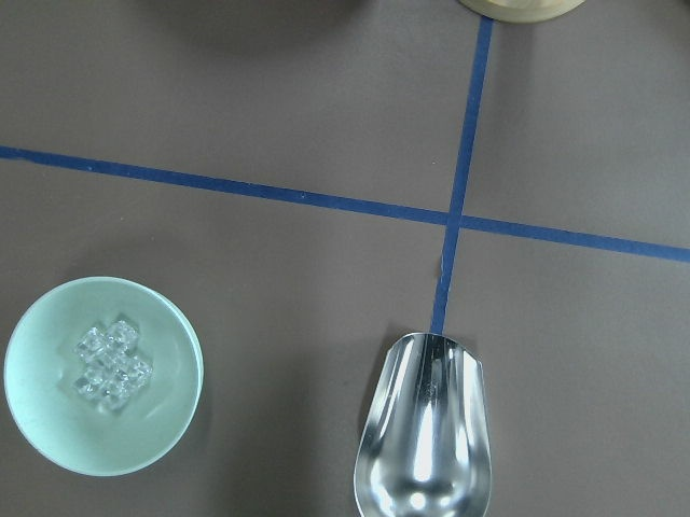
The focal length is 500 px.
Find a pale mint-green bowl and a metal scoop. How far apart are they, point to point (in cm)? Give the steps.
Pale mint-green bowl: at (92, 442), depth: about 36.6 cm
Metal scoop: at (423, 465), depth: about 35.8 cm
Offset in the image plane: about 24.2 cm
Depth offset = 36.6 - 35.8 = 0.8 cm
Straight-line distance = sqrt(offset in the image plane^2 + depth offset^2) = sqrt(24.2^2 + 0.8^2) = 24.2 cm
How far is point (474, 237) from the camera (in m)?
0.383
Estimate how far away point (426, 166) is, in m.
0.383
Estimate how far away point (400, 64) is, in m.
0.383
